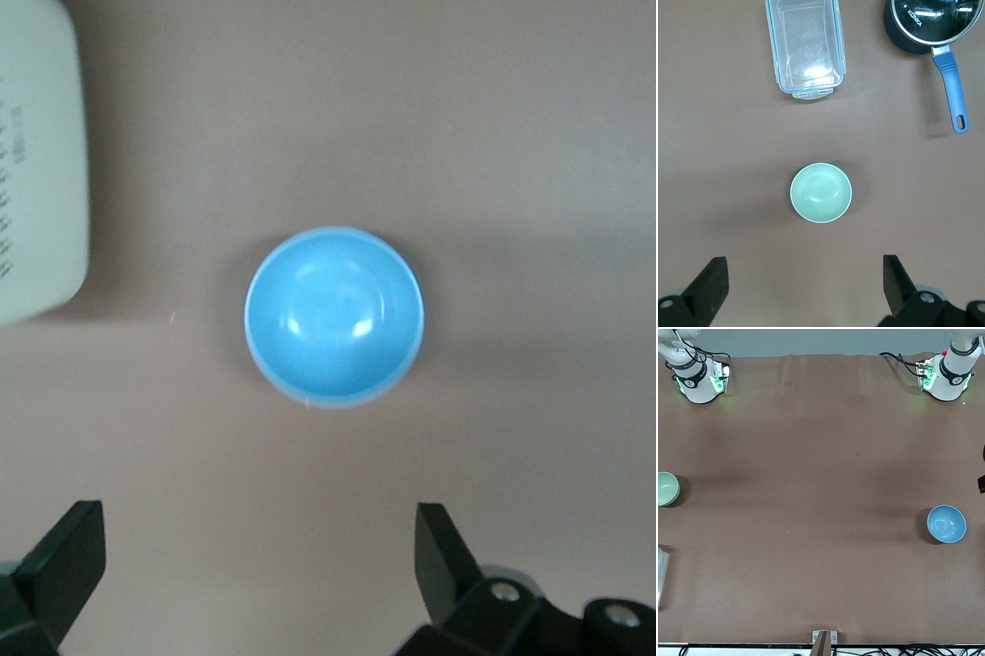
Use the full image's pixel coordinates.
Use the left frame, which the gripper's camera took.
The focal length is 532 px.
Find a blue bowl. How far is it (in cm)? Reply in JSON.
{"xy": [333, 316], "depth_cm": 43.3}
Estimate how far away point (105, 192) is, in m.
0.434
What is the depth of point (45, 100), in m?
0.344
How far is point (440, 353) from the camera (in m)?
0.456
